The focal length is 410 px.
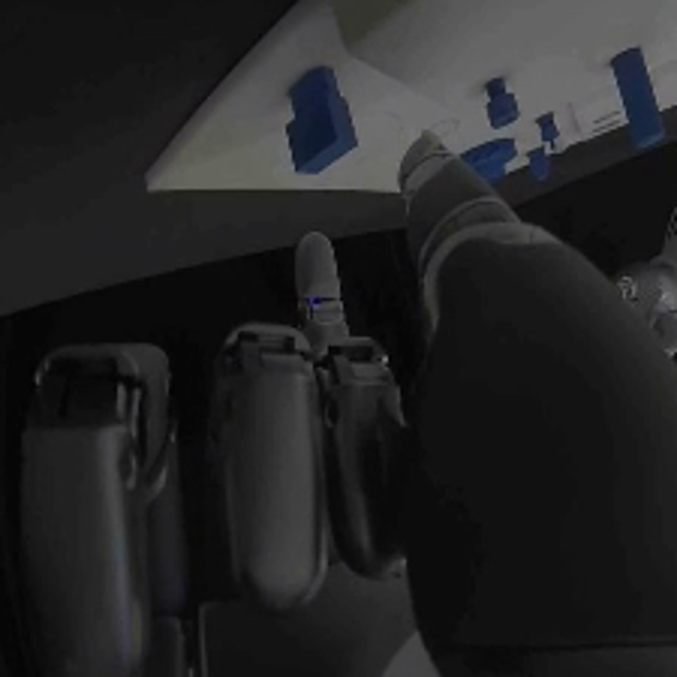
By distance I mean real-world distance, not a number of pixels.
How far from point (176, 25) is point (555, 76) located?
15.5 cm

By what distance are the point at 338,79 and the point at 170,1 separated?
0.07m

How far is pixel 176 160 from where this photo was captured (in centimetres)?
15.3

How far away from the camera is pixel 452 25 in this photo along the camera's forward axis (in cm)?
9.7

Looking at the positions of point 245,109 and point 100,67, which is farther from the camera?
point 245,109

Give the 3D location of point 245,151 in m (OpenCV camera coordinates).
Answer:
(-0.043, -0.065, 0.171)

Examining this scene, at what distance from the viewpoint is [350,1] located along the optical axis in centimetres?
9.2

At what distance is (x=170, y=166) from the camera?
0.511 ft

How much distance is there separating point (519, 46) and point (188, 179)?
0.476 ft

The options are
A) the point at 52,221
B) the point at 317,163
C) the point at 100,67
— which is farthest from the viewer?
the point at 52,221

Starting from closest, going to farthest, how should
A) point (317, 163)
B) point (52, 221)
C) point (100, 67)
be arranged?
point (100, 67) → point (317, 163) → point (52, 221)

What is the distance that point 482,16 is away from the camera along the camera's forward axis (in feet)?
0.31

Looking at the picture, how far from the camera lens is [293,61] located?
0.12 meters

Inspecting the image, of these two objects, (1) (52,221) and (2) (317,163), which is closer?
(2) (317,163)

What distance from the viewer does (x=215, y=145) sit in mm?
155

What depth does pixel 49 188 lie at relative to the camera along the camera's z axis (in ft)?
0.46

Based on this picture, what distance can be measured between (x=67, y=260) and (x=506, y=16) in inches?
9.89

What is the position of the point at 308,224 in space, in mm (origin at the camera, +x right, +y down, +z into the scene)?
(-29, -84, 370)

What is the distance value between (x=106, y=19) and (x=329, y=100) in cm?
7.1

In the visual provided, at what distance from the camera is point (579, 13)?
0.327 ft

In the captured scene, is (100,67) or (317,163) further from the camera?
(317,163)

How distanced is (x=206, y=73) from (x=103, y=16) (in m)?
0.04

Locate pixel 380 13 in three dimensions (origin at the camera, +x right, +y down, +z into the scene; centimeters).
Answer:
(0.9, -6.6, 8.9)
